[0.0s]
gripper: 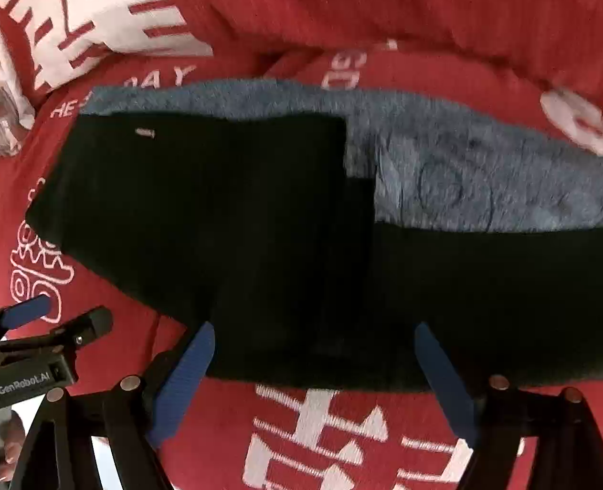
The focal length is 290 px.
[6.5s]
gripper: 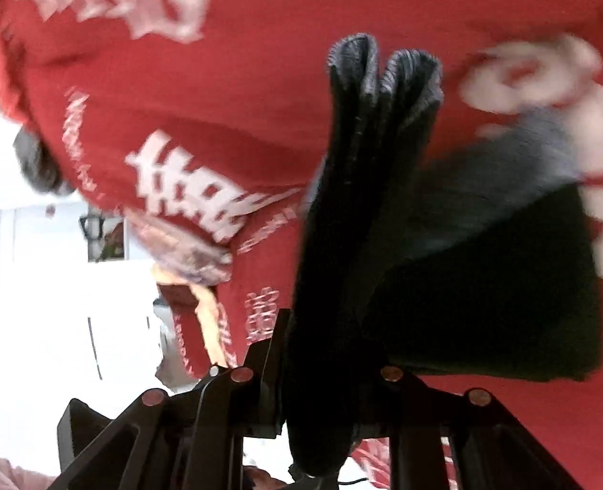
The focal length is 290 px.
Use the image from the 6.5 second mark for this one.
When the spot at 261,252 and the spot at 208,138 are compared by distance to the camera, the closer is the spot at 208,138.
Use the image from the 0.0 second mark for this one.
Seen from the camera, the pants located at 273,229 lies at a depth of 18 centimeters.
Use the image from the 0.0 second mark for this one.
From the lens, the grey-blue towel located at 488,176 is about 15 centimeters away.
